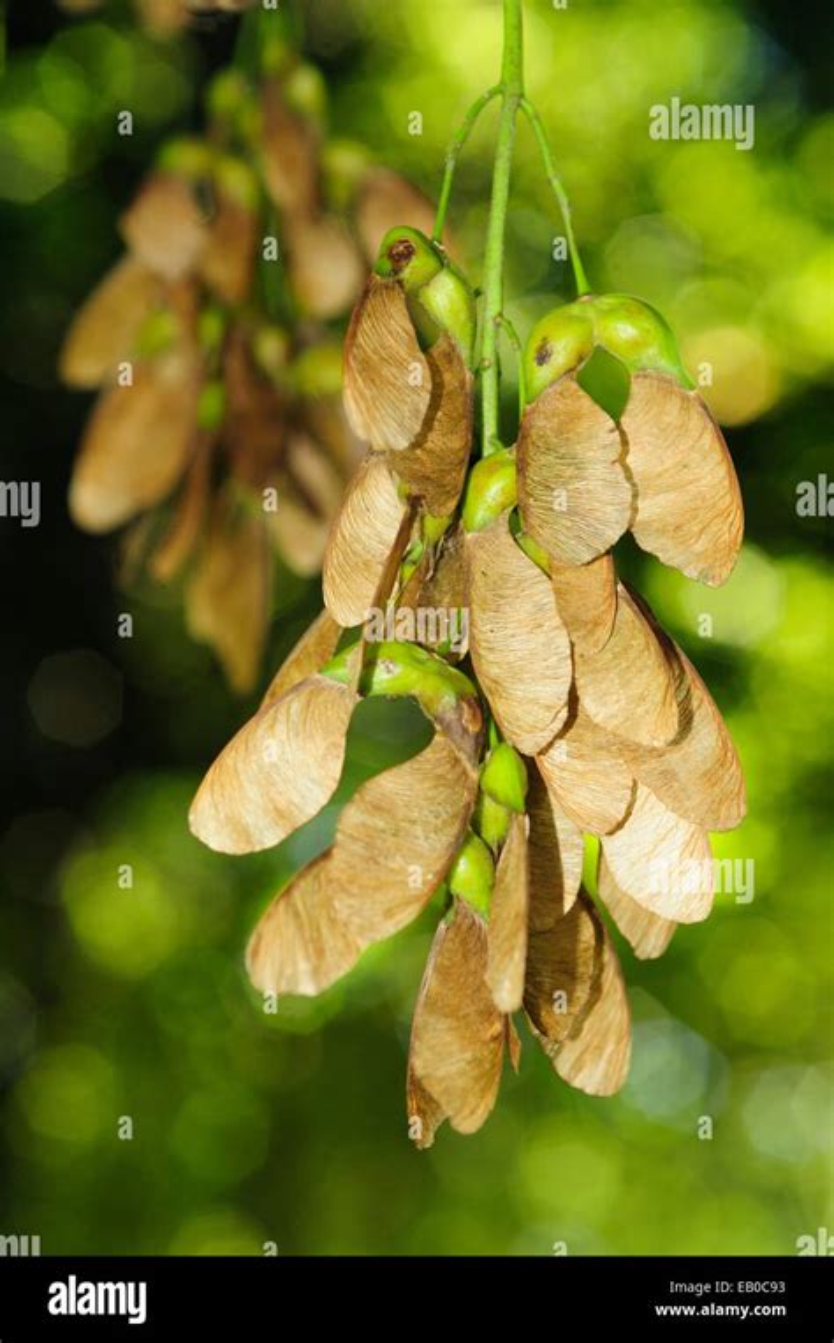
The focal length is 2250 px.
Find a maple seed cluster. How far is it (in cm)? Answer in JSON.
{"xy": [502, 699], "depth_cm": 26.8}
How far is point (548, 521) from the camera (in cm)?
26.7
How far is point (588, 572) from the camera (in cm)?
27.1
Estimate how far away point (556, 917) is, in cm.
28.1
